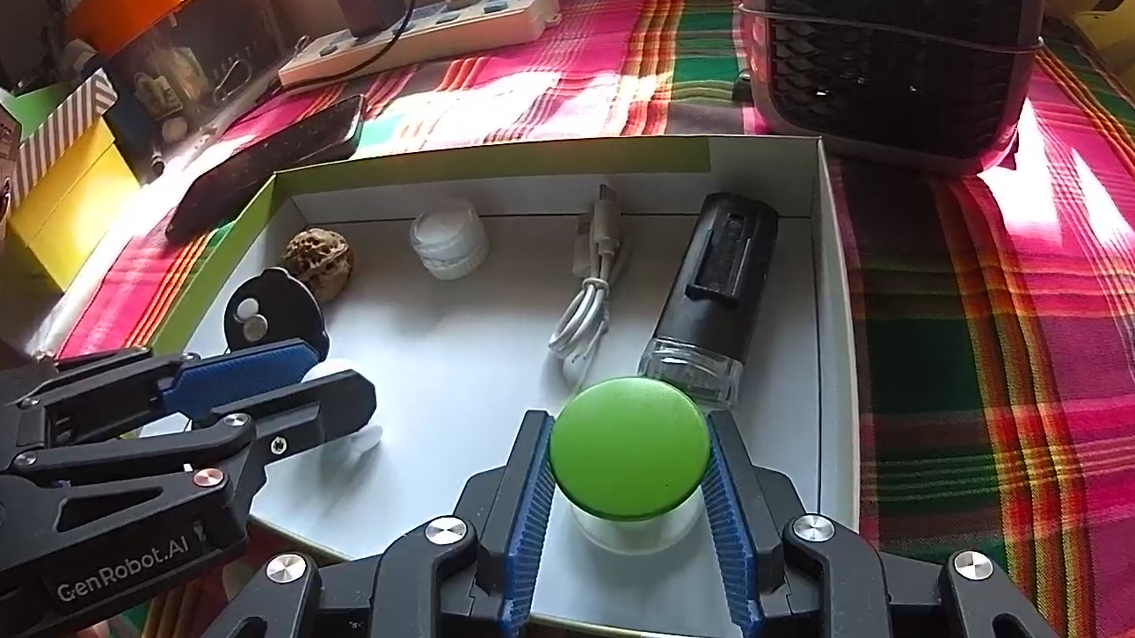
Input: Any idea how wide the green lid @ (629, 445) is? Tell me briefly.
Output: About 1.3 inches across.
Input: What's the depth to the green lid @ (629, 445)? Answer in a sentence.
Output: It's 4.1 inches away.
